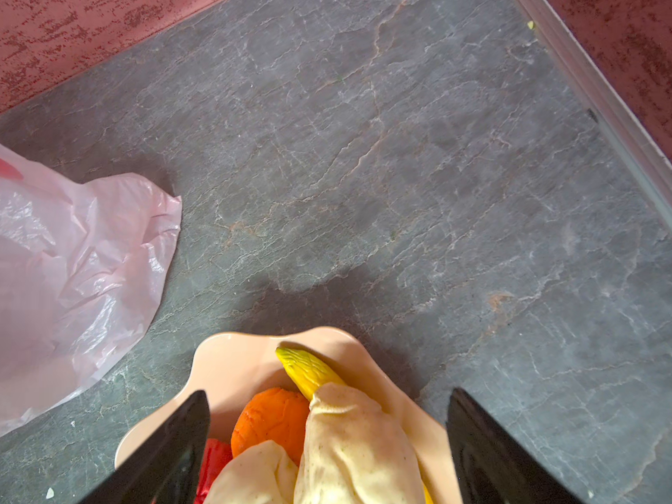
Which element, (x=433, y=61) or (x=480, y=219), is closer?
(x=480, y=219)

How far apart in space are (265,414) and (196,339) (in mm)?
124

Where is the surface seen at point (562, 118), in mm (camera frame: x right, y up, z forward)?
(207, 115, 273)

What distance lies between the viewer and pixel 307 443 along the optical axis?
15.4cm

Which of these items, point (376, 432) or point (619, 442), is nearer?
point (376, 432)

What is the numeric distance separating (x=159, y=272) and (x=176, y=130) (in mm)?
162

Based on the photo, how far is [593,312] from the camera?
0.240 m

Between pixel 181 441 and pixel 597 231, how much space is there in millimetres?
317

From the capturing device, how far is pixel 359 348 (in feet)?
0.646

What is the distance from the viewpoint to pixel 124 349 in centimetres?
29.3

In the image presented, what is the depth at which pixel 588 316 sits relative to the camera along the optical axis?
0.786 ft

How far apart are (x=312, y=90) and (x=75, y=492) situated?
1.463 ft

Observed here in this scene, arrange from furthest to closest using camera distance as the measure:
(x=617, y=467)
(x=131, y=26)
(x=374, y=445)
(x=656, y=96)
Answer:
(x=131, y=26), (x=656, y=96), (x=617, y=467), (x=374, y=445)

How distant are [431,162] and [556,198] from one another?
109 mm

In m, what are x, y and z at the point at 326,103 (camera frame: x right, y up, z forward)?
(-0.010, 0.153, 0.315)

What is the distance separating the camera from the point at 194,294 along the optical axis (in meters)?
0.294

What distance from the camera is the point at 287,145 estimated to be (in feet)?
1.025

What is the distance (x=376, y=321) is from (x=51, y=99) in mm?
523

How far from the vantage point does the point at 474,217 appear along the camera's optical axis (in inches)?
10.54

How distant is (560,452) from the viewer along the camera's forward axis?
0.225m

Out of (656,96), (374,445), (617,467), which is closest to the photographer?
(374,445)

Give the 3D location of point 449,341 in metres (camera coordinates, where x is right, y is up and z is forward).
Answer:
(0.094, -0.070, 0.251)
